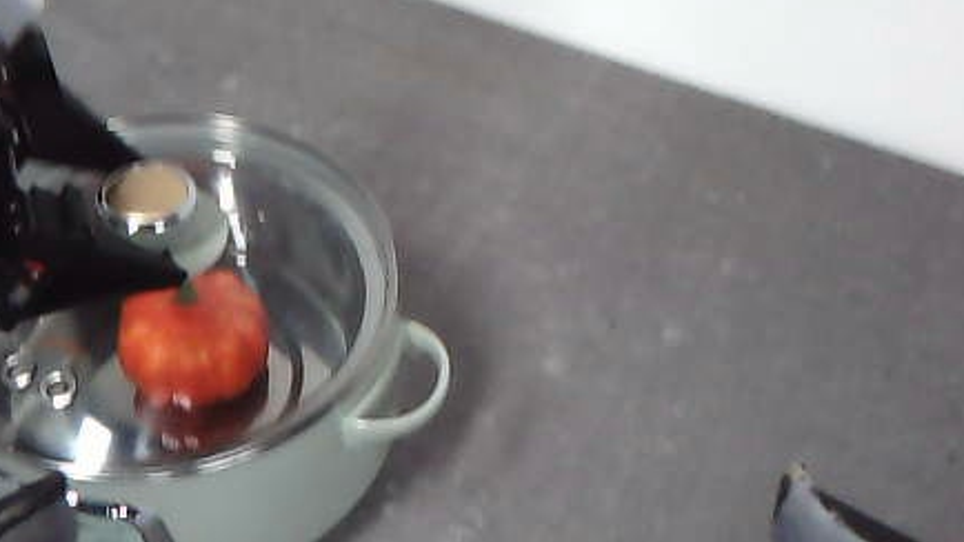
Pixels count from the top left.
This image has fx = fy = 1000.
Prompt: Compared with the jaws, is the pumpkin near column 192, row 336 on the left or the right? Tell me briefly.
Response: Left, that's it.

Prompt: Along the gripper's pointing direction, how far is the fingertip plane from the pumpkin near column 192, row 336? Tell me briefly.
Response: Close to 37.1 cm.

